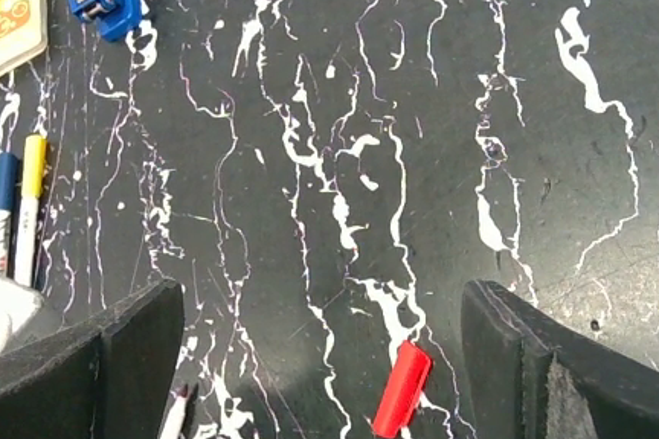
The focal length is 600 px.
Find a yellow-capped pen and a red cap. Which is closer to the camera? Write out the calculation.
Yellow-capped pen: at (35, 150), depth ≈ 39.9 cm
Red cap: at (408, 377), depth ≈ 25.9 cm
Compare the depths: 25.9 < 39.9
Closer to the camera: red cap
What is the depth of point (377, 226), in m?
0.290
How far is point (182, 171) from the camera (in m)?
0.350
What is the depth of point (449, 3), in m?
0.298
